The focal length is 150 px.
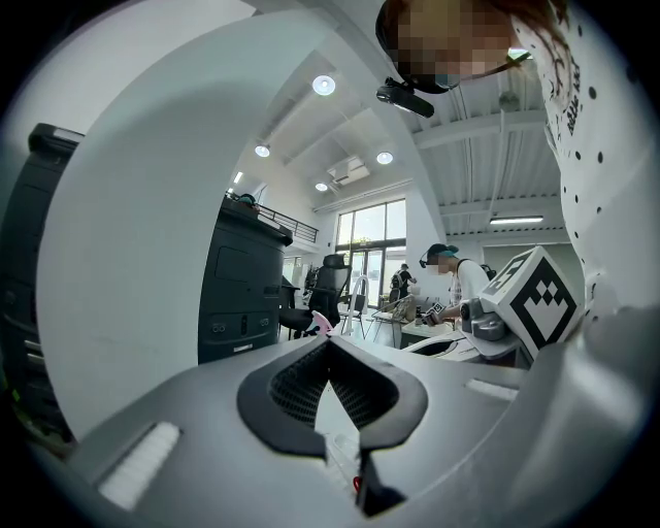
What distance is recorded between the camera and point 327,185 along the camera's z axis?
6.525 m

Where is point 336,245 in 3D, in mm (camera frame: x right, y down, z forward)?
(349, -654, 7149)

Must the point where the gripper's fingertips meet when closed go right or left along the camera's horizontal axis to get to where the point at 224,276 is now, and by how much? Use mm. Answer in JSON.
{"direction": "left", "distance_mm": 400}

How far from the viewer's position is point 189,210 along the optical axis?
0.127 m

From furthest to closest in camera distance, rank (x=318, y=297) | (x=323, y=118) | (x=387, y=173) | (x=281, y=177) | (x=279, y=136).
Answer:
(x=281, y=177), (x=387, y=173), (x=279, y=136), (x=323, y=118), (x=318, y=297)

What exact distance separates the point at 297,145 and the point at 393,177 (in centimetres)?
357.3

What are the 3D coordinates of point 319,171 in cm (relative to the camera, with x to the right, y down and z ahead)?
(-41.1, -365.6, 591.1)

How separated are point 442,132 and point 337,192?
5.790m

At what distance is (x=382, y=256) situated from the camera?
221.36 inches

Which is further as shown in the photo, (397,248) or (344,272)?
(397,248)

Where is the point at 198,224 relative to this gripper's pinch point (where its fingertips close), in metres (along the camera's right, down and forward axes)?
(-0.148, -0.092, 0.026)

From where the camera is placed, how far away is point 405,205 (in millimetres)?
4883

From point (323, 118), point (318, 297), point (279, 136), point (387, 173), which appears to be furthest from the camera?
point (387, 173)

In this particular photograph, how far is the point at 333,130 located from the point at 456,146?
3790 mm

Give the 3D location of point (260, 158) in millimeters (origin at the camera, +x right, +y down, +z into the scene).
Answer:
(-2702, -4009, 5187)

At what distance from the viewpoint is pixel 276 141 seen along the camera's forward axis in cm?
456.2

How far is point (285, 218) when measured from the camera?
6472mm

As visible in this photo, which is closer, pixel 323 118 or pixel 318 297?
pixel 318 297

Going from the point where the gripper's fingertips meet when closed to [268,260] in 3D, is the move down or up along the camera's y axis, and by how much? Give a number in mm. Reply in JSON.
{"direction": "up", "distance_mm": 52}

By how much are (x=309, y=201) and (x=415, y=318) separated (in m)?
6.984

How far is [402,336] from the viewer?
1151 millimetres

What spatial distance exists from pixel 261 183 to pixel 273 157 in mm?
1165

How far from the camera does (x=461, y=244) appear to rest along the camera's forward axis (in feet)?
12.315

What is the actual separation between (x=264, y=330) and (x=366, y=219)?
6236mm

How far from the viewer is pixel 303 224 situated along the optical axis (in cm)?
716.8

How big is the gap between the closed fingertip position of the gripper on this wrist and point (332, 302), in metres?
1.343

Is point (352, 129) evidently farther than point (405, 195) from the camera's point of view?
No
